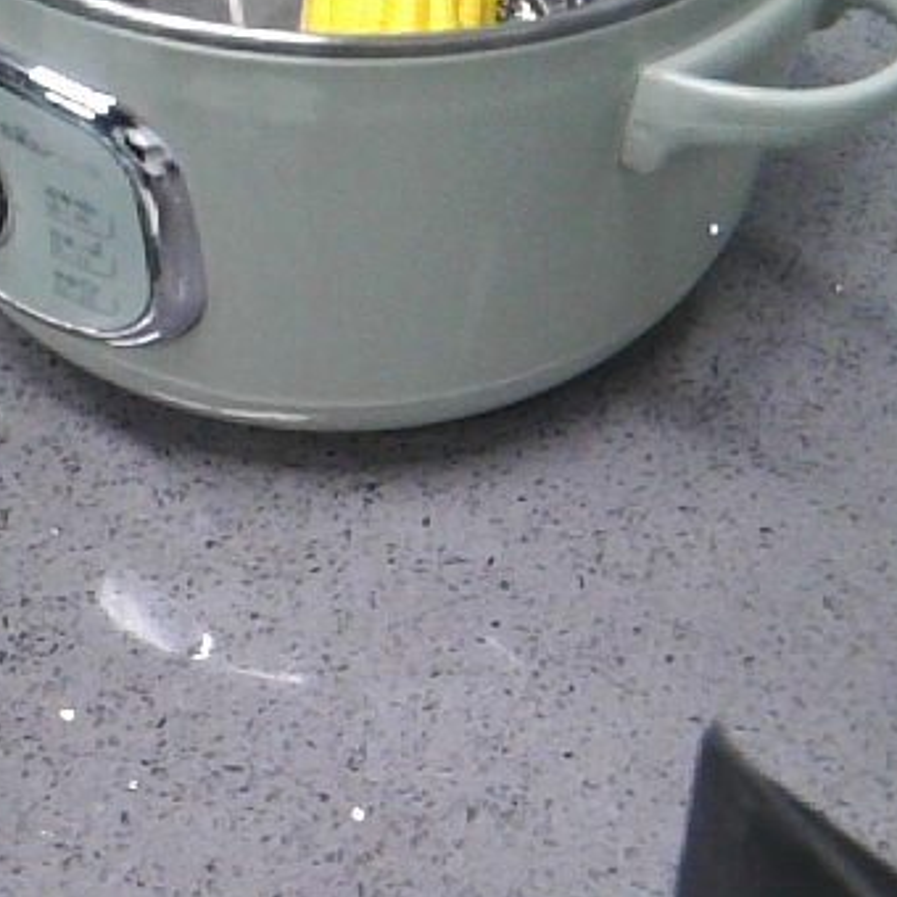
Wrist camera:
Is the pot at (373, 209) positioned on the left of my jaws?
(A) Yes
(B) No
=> (B)
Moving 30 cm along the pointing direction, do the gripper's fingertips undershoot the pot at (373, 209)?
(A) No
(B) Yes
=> (A)
